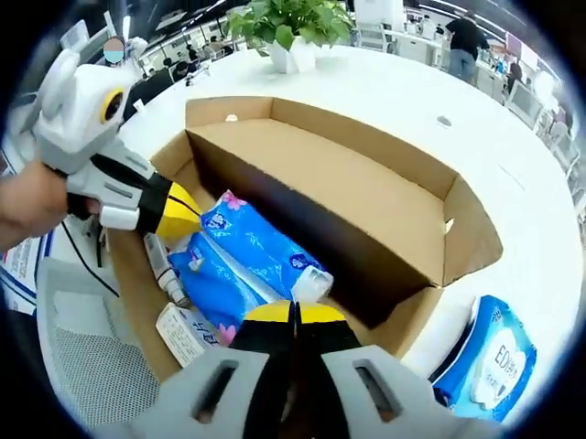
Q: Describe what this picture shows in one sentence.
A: A hand-held gripper reaches into an open cardboard box holding blue packages on a white table in an office, with a potted plant behind it.
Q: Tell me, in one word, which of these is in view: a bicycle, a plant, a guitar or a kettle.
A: Plant
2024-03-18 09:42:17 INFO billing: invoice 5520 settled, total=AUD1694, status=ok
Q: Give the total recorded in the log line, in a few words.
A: AUD1694
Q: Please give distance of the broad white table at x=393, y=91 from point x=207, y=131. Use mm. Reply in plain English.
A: I get 419mm.
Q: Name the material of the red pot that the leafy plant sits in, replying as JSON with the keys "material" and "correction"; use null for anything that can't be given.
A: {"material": null, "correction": "The pot holding the leafy plant is white, not red, and its material can't be told for sure."}
